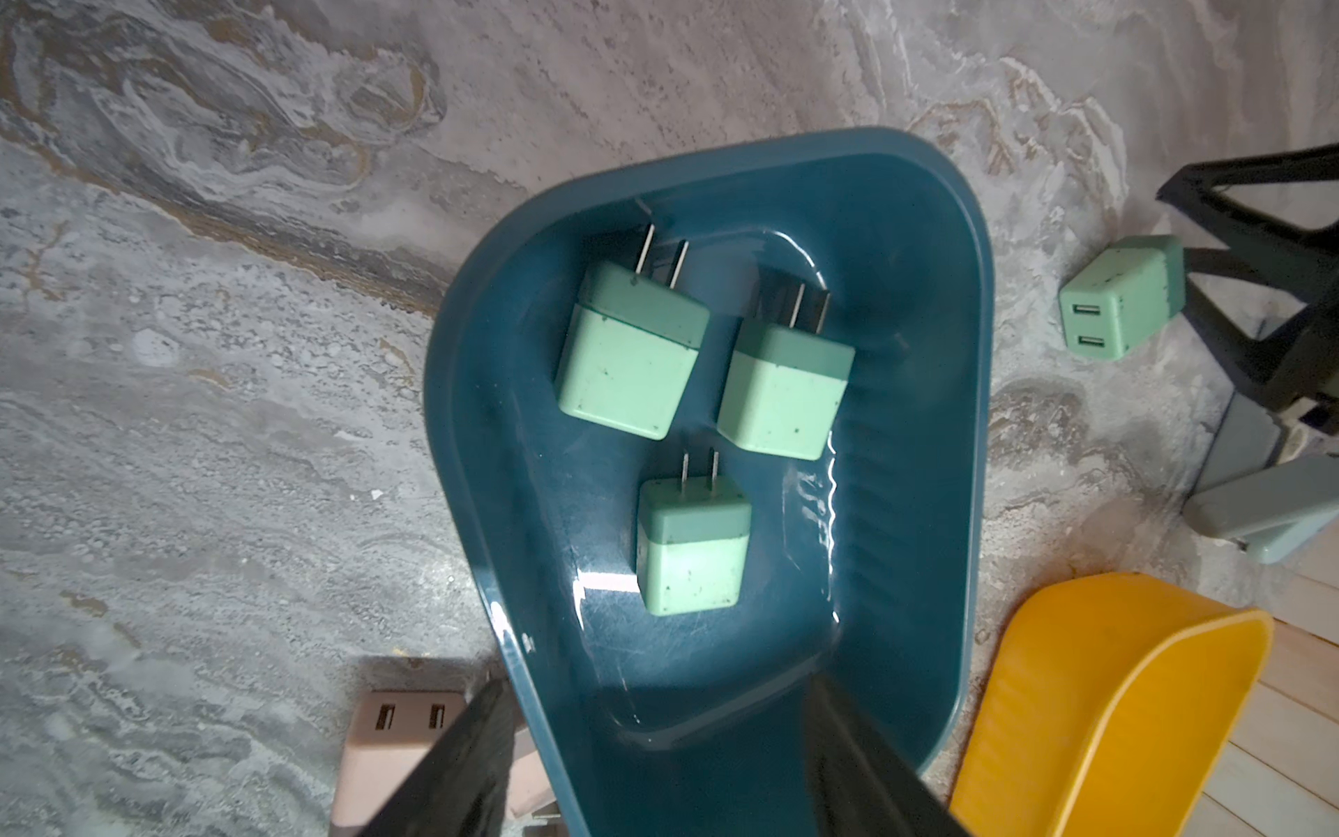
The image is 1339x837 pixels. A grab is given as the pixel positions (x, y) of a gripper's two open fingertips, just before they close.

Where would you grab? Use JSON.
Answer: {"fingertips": [[612, 544], [753, 527]]}

